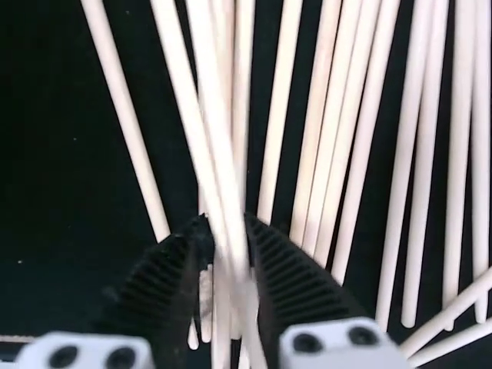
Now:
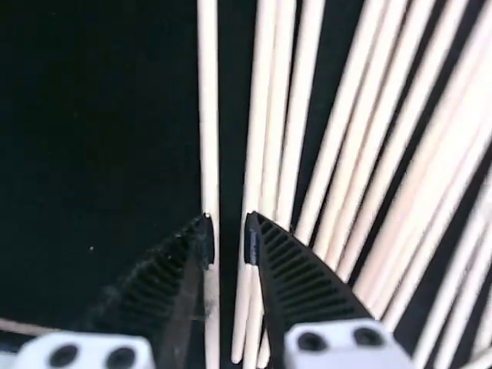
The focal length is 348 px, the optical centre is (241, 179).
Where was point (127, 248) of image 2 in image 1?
[54, 256]
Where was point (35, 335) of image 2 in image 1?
[5, 342]
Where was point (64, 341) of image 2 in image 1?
on the gripper
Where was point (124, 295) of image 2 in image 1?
on the gripper
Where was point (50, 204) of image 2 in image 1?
out of view
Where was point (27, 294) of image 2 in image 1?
out of view
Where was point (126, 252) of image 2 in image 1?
[54, 259]
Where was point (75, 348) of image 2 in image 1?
on the gripper
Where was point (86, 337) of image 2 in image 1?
on the gripper
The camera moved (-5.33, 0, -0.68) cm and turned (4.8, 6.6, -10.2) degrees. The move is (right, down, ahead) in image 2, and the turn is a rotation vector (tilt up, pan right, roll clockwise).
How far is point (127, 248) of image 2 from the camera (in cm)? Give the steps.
Same point in image 1: (54, 256)
Lens distortion: small
With the camera's turn undone = (54, 256) rotated by (-4.8, -6.6, 10.2) degrees = (-20, 252)
Parallax in x = -20 - 127 = -147 px
Pixels from centre = -20 - 241 = -261 px
Depth = (focal length * move right - pixels from centre * move ahead) / parallax = (348 * (-5.33) - (-261) * (-0.68)) / (-147) = (-1854.84 - 177.48) / (-147) = -2032.32 / (-147) = 13.8 cm
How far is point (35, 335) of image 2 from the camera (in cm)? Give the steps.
Same point in image 1: (5, 342)
Lens distortion: small
With the camera's turn undone = (5, 342) rotated by (-4.8, -6.6, 10.2) degrees = (-103, 342)
Parallax in x = -103 - 35 = -138 px
Pixels from centre = -103 - 241 = -344 px
Depth = (focal length * move right - pixels from centre * move ahead) / parallax = (348 * (-5.33) - (-344) * (-0.68)) / (-138) = (-1854.84 - 233.92) / (-138) = -2088.76 / (-138) = 15.1 cm
